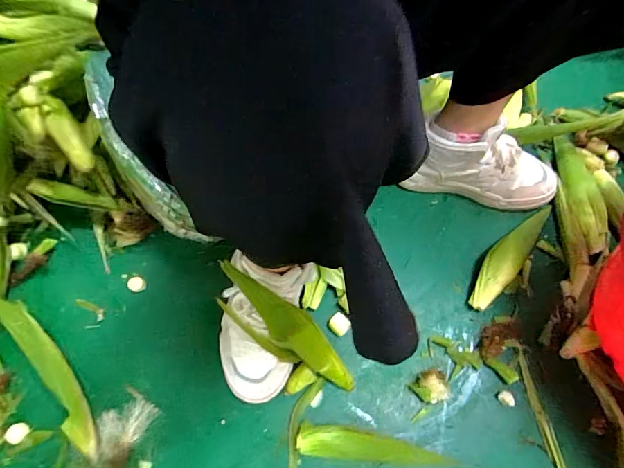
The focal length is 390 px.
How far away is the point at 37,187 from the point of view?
56.7 cm

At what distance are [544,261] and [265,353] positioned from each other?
445mm

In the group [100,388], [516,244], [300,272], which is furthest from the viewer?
[516,244]

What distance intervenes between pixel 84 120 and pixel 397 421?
644 millimetres

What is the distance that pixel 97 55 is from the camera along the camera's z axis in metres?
0.519

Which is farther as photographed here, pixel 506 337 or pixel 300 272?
pixel 506 337

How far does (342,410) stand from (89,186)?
523 millimetres

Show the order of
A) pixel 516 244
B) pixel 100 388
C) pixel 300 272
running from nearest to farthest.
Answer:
1. pixel 300 272
2. pixel 100 388
3. pixel 516 244

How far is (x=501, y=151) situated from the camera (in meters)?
0.562

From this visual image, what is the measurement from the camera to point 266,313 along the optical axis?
444 millimetres

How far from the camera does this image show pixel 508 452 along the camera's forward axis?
0.488 metres

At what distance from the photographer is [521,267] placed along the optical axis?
0.569m

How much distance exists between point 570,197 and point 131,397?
706mm

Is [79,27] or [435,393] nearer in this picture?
[435,393]

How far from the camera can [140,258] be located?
60.1 cm

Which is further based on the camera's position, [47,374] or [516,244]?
[516,244]

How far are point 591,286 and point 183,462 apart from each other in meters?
0.604

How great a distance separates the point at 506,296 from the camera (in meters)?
0.578

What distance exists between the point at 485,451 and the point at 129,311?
51.9cm

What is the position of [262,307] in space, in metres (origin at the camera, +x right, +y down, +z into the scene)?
(-0.056, 0.083, 0.439)

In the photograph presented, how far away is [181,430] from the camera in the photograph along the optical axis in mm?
507

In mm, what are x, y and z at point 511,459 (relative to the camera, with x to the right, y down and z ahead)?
(250, 283, 484)

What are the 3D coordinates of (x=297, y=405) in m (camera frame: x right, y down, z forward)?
(-0.019, 0.226, 0.507)
